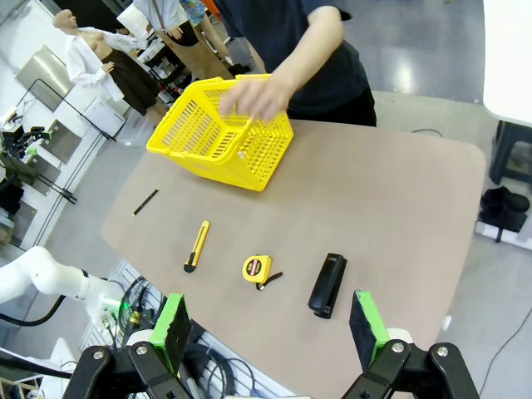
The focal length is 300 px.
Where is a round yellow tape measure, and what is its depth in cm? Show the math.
Position in the image: (255, 270)
Edge pixels: (247, 280), (271, 262)
Span in the image = sqrt((271 - 247)^2 + (280 - 262)^2) = 30 px
True span: about 6.4 cm
Depth = focal length * true span / span in the image = 300 * 6.4 / 30 = 64.0 cm
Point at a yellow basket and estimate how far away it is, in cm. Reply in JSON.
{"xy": [237, 150], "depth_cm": 60.5}
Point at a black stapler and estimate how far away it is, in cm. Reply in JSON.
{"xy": [324, 294], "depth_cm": 50.6}
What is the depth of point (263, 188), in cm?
74.2
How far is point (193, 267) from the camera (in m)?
0.739
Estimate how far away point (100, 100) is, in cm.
332.5
